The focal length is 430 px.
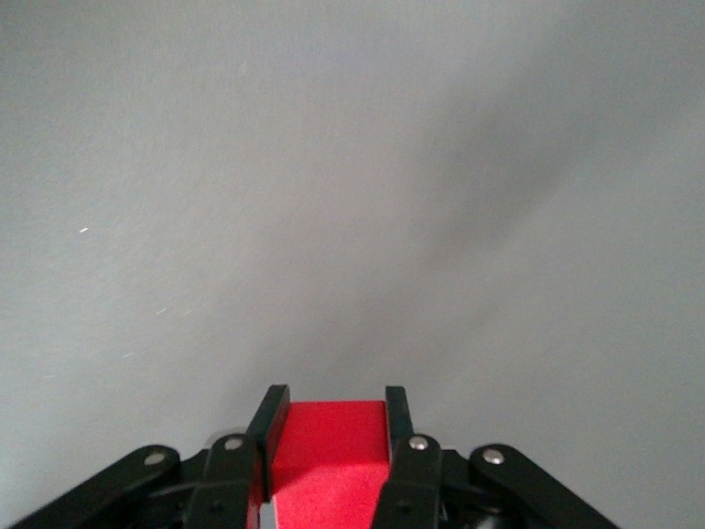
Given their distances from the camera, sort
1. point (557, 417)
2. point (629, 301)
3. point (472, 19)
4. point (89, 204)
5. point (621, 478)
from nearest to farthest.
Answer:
1. point (472, 19)
2. point (89, 204)
3. point (629, 301)
4. point (557, 417)
5. point (621, 478)

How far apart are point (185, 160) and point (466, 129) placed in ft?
0.56

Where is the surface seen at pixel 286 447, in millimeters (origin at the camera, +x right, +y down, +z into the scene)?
(-20, 54, 126)

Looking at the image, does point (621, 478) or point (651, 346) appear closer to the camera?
point (651, 346)

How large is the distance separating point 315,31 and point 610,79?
176 mm

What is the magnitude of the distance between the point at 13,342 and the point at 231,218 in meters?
0.18

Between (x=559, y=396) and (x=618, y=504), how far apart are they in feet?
0.46

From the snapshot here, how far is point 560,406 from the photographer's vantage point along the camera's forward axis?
1.090 feet

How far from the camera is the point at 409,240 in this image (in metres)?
0.28

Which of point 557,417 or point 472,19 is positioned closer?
point 472,19

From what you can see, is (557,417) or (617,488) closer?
(557,417)

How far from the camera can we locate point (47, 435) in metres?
0.32

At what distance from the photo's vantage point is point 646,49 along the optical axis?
24.7 cm

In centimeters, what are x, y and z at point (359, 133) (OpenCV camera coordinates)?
(0.3, -7.9, 25.4)

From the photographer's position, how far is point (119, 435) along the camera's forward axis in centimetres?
31.8

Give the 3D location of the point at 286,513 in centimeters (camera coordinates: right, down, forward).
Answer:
(-2.0, 7.1, 12.1)

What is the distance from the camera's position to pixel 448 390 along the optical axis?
1.053ft

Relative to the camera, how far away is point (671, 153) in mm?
269

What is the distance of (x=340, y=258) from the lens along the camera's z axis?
0.917ft

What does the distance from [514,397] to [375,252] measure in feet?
0.53

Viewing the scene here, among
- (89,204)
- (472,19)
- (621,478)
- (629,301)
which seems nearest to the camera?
(472,19)

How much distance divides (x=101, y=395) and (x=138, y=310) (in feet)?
0.25

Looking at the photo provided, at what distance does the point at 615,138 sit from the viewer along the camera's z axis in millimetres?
263
